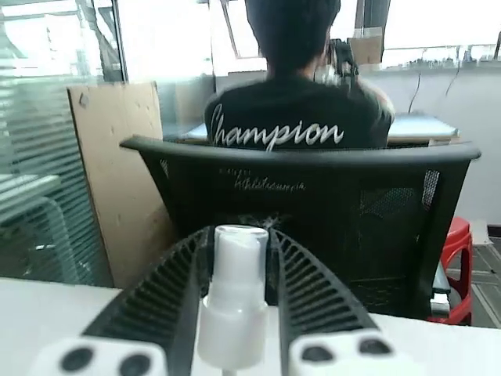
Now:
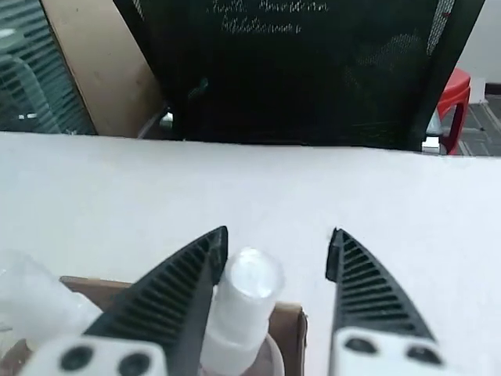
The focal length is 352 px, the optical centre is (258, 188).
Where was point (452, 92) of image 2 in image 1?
[455, 238]
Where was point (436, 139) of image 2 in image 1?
[444, 295]
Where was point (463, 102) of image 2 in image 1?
[466, 247]
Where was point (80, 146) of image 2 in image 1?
[98, 299]
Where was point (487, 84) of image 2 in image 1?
[488, 226]
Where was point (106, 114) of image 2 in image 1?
[122, 252]
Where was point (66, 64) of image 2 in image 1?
[93, 207]
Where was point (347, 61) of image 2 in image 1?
[350, 224]
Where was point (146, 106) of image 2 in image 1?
[160, 243]
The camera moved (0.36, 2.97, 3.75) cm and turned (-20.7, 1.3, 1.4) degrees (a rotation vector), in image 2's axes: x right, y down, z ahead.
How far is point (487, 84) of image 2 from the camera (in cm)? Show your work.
In image 1: (488, 226)
Lens distortion: small
With the camera's turn undone = (488, 226) rotated by (20.7, -1.3, -1.4) degrees = (483, 91)
Shift in y = 91 - 84 = 7 px, too small to triangulate
Estimated depth: about 184.3 cm
